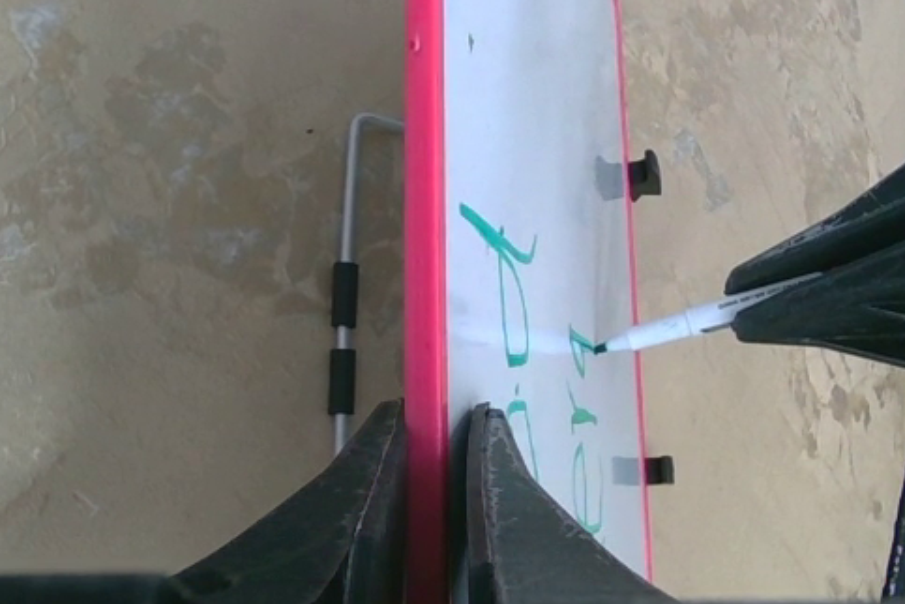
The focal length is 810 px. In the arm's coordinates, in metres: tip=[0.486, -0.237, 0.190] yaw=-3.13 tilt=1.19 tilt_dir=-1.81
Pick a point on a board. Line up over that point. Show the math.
Board: at (519, 209)
Where the gripper would land: (203, 470)
Offset right in the picture ≈ 0.028 m
Offset up in the picture ≈ 0.053 m
Picture right, in the arm's axes = (cos(yaw), sin(yaw)) = (cos(-3.13), sin(-3.13)) = (-1.000, -0.012)
Picture up, in the arm's axes = (-sin(yaw), cos(yaw)) = (0.012, -1.000)
Move = offset right × picture right + offset up × picture up = 0.028 × (-1.000, -0.012) + 0.053 × (0.012, -1.000) = (-0.027, -0.053) m
Target = tip + move = (0.486, -0.237) + (-0.027, -0.053) = (0.459, -0.290) m
Length of the move = √((-0.027)² + (-0.053)²) = 0.059 m
Lined up before the move (within 0.02 m)? 0.059 ≥ 0.02, so no
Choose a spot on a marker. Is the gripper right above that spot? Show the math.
Marker: at (707, 317)
Where the gripper would land: (203, 470)
Offset right in the picture ≈ 0.128 m
Offset up in the picture ≈ 0.049 m
Picture right, in the arm's axes = (cos(yaw), sin(yaw)) = (cos(-3.13), sin(-3.13)) = (-1.000, -0.012)
Picture up, in the arm's axes = (-sin(yaw), cos(yaw)) = (0.012, -1.000)
Move = offset right × picture right + offset up × picture up = 0.128 × (-1.000, -0.012) + 0.049 × (0.012, -1.000) = (-0.127, -0.051) m
Target = tip + move = (0.486, -0.237) + (-0.127, -0.051) = (0.359, -0.288) m
Length of the move = √((-0.127)² + (-0.051)²) = 0.137 m
Lined up (within 0.02 m)? 0.137 ≥ 0.02, so no
